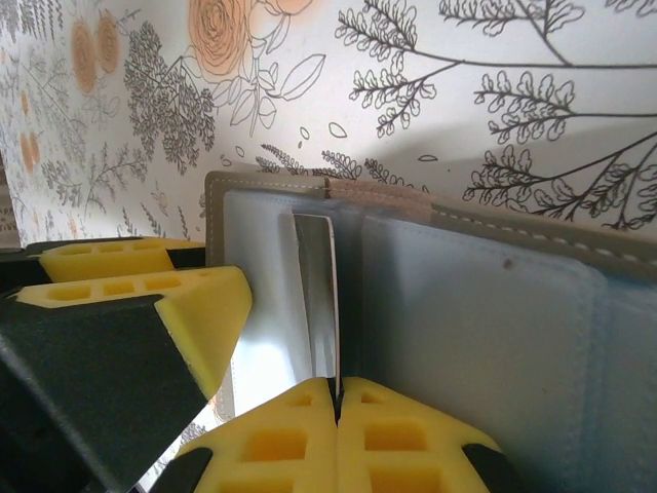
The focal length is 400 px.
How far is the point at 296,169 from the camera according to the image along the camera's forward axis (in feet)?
0.411

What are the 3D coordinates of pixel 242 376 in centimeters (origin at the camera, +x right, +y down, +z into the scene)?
(-3.8, 5.5, 16.9)

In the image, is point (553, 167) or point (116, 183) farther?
point (116, 183)

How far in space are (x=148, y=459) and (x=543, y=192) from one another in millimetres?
121

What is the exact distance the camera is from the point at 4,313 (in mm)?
92

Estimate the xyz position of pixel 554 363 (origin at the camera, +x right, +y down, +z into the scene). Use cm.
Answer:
(4.0, 2.1, 7.2)

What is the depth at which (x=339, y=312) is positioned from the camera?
11.5 centimetres

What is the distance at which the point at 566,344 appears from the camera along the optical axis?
70 mm

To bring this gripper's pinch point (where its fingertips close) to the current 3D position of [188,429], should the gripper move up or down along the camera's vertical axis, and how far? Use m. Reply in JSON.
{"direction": "down", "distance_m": 0.069}

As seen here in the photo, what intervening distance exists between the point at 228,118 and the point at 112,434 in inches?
4.18

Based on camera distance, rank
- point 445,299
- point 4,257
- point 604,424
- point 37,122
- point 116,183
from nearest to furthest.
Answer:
point 604,424, point 445,299, point 4,257, point 116,183, point 37,122

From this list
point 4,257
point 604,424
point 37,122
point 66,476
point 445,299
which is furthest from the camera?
point 37,122

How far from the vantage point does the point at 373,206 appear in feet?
0.342

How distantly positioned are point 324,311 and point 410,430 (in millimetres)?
52

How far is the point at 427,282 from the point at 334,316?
0.106 feet

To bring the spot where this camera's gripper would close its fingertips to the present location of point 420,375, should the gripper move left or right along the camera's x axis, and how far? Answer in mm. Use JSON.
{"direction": "right", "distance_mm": 21}

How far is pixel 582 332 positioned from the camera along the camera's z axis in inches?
2.69

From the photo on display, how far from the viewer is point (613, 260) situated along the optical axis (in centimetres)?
6.9

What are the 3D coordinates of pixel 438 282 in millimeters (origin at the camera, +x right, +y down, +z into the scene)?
(24, 8, 90)

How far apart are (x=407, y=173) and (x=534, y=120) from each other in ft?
0.100

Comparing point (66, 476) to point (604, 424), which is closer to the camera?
point (604, 424)

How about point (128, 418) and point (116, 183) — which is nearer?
point (128, 418)

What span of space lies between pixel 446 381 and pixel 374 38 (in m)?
0.084

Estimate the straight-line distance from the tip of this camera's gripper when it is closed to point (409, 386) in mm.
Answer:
22

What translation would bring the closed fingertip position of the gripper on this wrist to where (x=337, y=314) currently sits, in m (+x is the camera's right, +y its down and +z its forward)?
(0.000, -0.016, 0.019)

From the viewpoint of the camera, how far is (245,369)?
0.166 m

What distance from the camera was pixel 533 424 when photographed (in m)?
0.077
